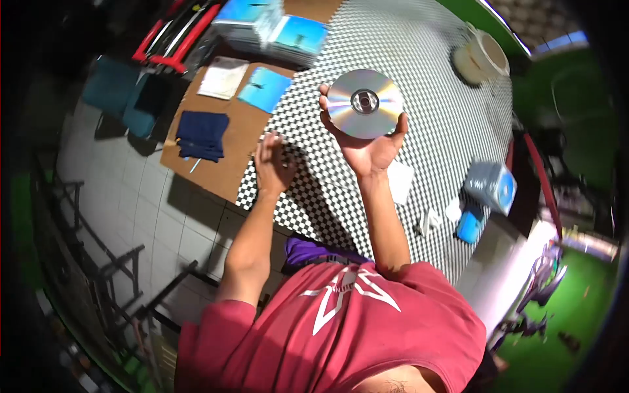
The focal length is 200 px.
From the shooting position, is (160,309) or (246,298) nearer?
(246,298)

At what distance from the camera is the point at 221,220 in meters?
1.364

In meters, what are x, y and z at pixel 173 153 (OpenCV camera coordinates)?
(-0.455, -0.127, 0.500)

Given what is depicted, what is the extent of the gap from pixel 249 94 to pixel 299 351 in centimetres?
60.0

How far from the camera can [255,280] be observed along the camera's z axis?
0.272 meters

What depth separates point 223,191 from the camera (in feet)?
1.751

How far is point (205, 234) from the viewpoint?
1363 mm

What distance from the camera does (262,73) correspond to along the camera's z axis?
50.5cm

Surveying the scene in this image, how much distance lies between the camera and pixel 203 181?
20.76 inches

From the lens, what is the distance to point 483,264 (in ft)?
5.272

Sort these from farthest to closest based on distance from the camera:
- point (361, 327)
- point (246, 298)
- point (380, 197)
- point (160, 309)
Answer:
point (160, 309)
point (380, 197)
point (246, 298)
point (361, 327)

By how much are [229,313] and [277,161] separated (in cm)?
40.2

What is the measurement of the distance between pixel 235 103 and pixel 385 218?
0.502 meters

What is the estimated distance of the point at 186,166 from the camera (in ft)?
1.677

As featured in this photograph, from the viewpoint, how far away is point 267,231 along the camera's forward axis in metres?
0.390

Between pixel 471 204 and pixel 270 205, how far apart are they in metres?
0.705

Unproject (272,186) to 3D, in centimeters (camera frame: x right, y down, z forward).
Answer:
(-11.9, -2.0, 50.8)

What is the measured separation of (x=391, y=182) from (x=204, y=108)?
0.608 m

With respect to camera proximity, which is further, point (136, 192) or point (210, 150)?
point (136, 192)

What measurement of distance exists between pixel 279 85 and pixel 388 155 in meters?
0.397

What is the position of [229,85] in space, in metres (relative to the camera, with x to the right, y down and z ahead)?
(-0.269, -0.324, 0.495)

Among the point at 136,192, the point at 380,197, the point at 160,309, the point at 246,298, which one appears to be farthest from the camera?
the point at 136,192

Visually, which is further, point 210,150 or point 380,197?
point 210,150
